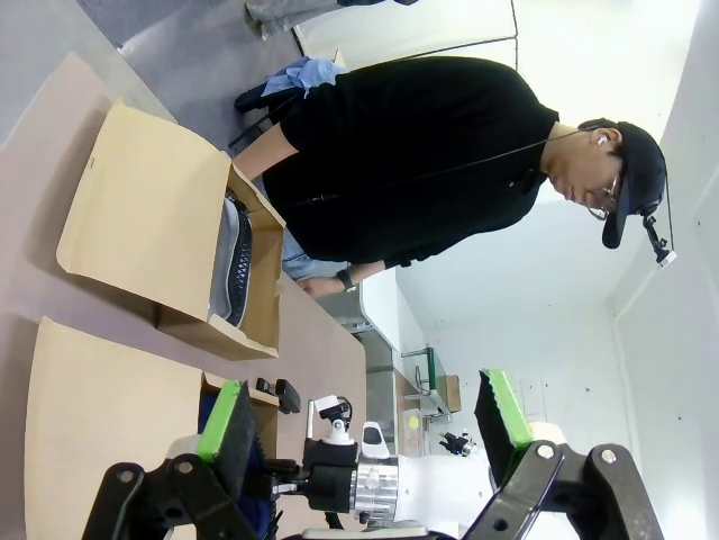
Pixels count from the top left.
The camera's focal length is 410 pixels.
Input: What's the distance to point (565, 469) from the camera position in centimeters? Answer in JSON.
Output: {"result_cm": 8.7}
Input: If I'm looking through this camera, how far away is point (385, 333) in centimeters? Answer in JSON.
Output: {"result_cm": 171.6}
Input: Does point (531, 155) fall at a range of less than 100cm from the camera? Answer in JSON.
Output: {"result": true}
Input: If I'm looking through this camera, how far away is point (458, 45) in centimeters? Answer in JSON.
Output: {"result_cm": 265.6}
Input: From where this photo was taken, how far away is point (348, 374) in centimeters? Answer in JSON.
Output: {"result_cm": 113.9}
